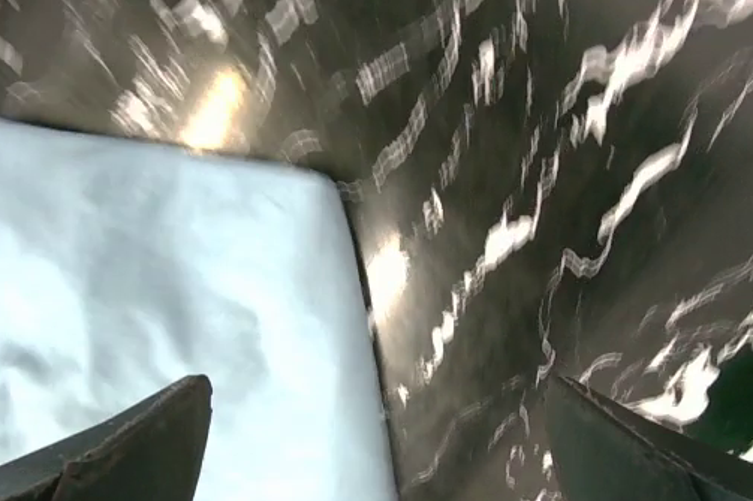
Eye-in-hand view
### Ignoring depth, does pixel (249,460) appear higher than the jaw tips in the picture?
No.

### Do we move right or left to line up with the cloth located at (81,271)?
Left.

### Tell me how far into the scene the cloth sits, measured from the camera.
28.9 cm.

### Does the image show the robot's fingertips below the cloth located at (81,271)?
Yes.

